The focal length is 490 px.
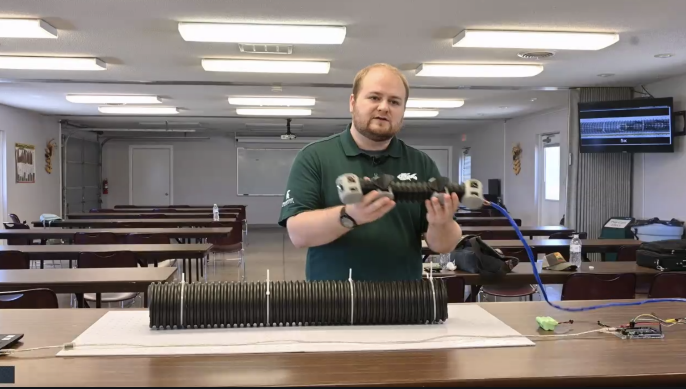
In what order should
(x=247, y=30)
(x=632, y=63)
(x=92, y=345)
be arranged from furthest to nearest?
(x=632, y=63), (x=247, y=30), (x=92, y=345)

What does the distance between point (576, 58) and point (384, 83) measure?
15.7ft

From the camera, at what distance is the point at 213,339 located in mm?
1260

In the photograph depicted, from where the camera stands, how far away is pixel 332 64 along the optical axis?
18.9 ft

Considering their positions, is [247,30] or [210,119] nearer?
[247,30]

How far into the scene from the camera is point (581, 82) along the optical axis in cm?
685

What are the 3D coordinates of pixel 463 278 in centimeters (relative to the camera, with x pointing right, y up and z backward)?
(79, -55, -322)

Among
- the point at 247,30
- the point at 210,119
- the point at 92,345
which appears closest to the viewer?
the point at 92,345

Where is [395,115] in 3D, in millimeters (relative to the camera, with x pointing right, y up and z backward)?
(166, 249, -1545)

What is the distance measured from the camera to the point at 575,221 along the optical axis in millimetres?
7148

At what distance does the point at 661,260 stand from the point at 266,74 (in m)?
4.71

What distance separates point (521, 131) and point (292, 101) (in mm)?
5243

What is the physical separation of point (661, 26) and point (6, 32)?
5.72m

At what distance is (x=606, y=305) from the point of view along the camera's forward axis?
167 centimetres

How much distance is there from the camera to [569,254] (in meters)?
4.86

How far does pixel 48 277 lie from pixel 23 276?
194mm

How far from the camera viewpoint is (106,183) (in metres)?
14.1

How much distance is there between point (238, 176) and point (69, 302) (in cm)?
907

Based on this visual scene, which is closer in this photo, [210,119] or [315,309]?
[315,309]

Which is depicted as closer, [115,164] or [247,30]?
[247,30]

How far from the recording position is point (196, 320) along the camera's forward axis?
1.33 metres

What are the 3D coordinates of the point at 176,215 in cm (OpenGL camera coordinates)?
(-283, -36, -840)

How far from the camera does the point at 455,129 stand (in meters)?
13.3
